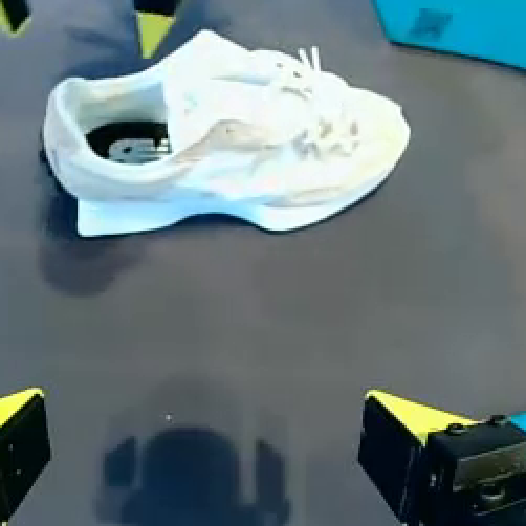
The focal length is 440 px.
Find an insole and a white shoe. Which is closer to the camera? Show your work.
Insole: pixel (126, 141), depth ~ 32.7 cm
White shoe: pixel (256, 137), depth ~ 26.3 cm
Compare the depths: 26.3 < 32.7
Answer: white shoe
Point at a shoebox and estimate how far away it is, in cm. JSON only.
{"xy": [522, 7], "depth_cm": 35.1}
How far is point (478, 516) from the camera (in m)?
0.055
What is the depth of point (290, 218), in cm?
33.0
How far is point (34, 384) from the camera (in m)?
0.301
